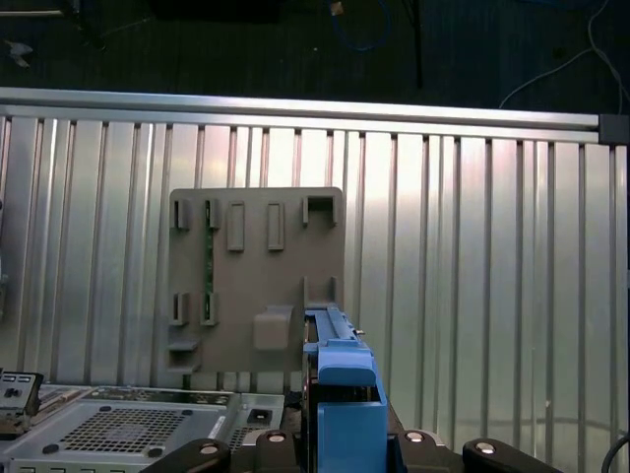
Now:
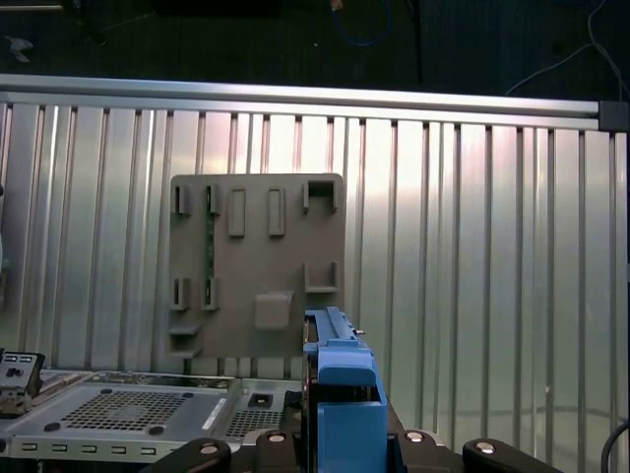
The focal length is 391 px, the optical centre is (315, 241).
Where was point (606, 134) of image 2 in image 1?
[606, 147]
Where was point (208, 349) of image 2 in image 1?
[207, 364]
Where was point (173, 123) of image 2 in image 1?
[172, 136]
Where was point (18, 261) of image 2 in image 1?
[17, 275]
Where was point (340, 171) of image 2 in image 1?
[339, 185]
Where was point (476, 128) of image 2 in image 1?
[476, 141]
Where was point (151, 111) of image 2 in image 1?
[150, 125]
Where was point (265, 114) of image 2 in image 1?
[264, 127]
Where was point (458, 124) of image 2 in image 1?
[458, 137]
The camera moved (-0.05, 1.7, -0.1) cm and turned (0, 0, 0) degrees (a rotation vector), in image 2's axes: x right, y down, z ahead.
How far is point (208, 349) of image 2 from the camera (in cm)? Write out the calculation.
Match in image 1: (207, 364)
Lens distortion: small
Without the rotation = (207, 364) rotated by (0, 0, 0) degrees = (207, 364)
Shift in y = 364 - 349 = 15 px
Pixels from centre = 364 - 241 = 123 px
Depth = (focal length * move down - pixels from centre * move ahead) / shift = (391 * 1.7 - 123 * (-0.1)) / 15 = (664.7 - (-12.3)) / 15 = 677 / 15 = 45.1 cm
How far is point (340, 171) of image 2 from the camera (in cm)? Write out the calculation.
Match in image 1: (339, 185)
Lens distortion: small
Without the rotation = (339, 185) rotated by (0, 0, 0) degrees = (339, 185)
Shift in y = 185 - 171 = 14 px
Pixels from centre = 185 - 241 = -56 px
Depth = (focal length * move down - pixels from centre * move ahead) / shift = (391 * 1.7 - (-56) * (-0.1)) / 14 = (664.7 - 5.6) / 14 = 659.1 / 14 = 47.1 cm
